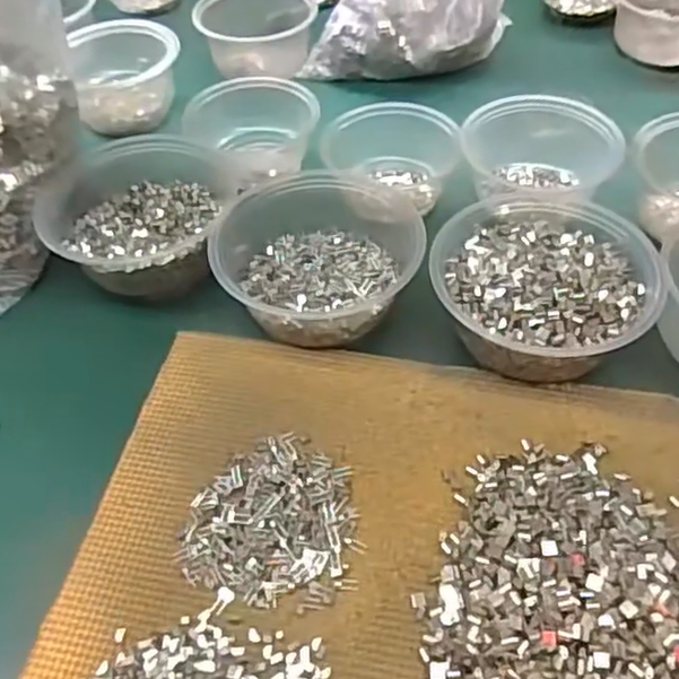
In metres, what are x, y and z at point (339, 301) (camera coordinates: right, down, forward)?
(0.000, -0.024, 0.458)

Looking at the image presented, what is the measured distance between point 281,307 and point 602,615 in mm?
240

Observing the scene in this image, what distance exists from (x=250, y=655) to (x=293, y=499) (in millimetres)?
80

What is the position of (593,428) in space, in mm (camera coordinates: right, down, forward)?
(148, 52, 428)

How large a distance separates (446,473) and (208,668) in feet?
0.516

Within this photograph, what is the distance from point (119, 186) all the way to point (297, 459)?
274 mm

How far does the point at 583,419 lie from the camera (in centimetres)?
43.3

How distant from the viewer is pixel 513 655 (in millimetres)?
336

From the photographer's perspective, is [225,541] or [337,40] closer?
[225,541]

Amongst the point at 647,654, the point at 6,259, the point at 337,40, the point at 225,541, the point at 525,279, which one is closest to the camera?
the point at 647,654

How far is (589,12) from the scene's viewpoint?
2.370ft

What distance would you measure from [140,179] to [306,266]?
158mm

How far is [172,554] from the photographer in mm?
385

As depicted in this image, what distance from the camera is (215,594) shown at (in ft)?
1.219

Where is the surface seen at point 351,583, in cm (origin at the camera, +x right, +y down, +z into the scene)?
(0.6, 12.3, 37.5)

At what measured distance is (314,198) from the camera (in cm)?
55.2

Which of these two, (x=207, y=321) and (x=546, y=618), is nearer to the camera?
(x=546, y=618)

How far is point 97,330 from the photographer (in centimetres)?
54.5

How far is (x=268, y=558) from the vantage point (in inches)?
14.96

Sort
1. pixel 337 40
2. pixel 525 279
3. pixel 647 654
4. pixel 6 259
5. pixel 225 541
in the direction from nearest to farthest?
pixel 647 654 → pixel 225 541 → pixel 525 279 → pixel 6 259 → pixel 337 40

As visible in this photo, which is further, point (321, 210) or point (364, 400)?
point (321, 210)

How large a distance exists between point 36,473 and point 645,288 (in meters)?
0.417

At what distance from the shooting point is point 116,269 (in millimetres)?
476
